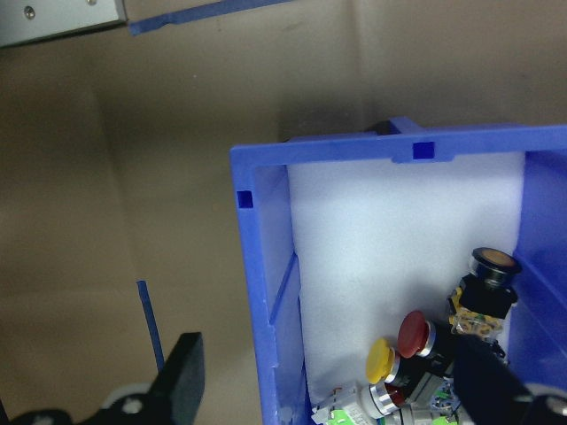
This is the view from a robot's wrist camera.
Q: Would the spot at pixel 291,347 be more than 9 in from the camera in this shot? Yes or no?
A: yes
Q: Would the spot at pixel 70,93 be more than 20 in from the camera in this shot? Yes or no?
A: no
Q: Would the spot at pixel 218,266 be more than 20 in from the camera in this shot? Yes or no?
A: no
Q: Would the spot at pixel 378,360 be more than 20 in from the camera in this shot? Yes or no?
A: no
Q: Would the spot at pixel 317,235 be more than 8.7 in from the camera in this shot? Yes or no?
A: yes
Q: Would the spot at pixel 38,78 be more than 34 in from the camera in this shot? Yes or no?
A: no
